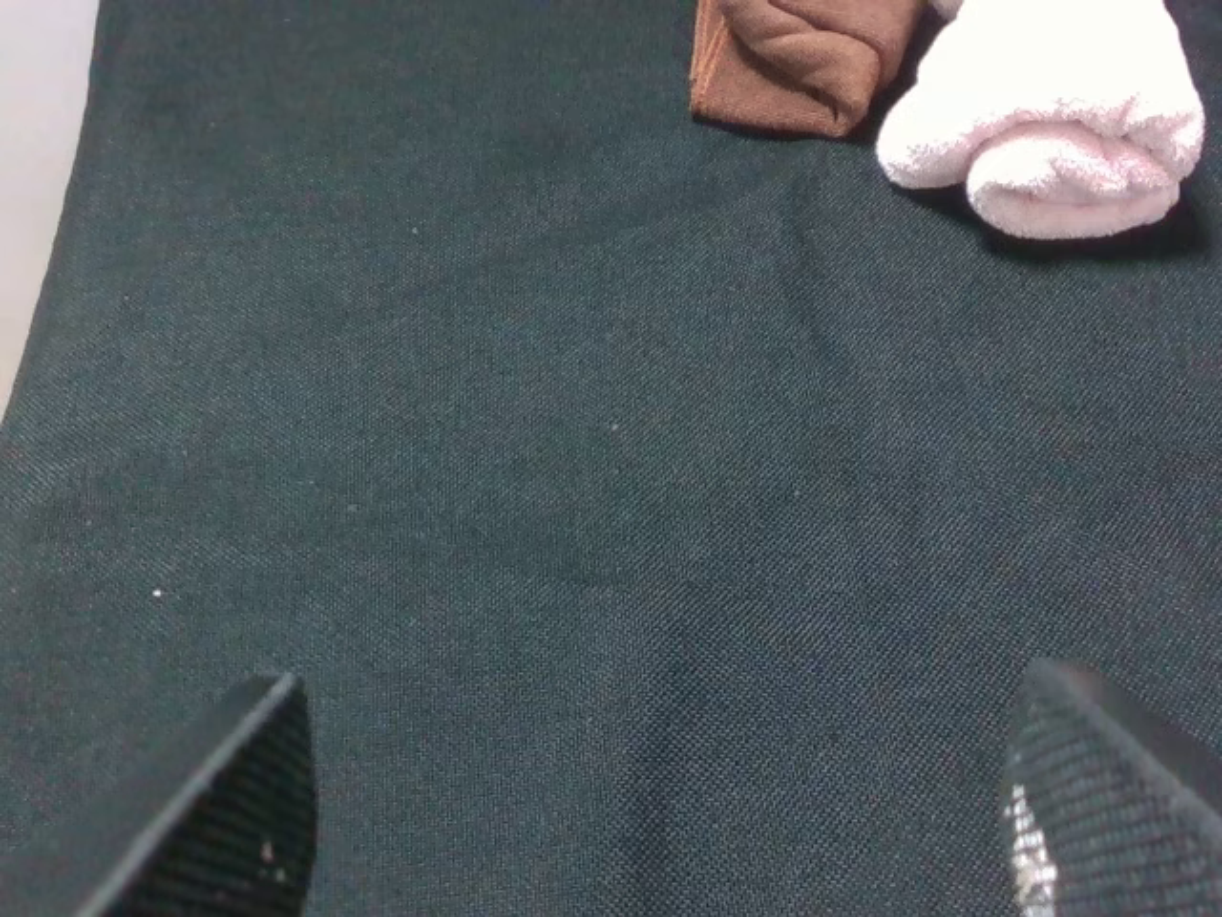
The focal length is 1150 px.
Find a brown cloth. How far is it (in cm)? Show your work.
Location: (804, 54)
Opposite edges: (694, 68), (898, 68)
Span in pixels = 898 - 694 = 204 px
Actual span ~ 8.5 cm
Distance from the camera = focal length * actual span / span in pixels = 1150 * 8.5 / 204 = 47.9 cm
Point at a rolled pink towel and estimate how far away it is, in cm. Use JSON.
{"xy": [1051, 115], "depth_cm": 41.7}
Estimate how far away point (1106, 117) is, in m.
0.415
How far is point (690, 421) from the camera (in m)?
0.424
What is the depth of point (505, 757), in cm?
36.1
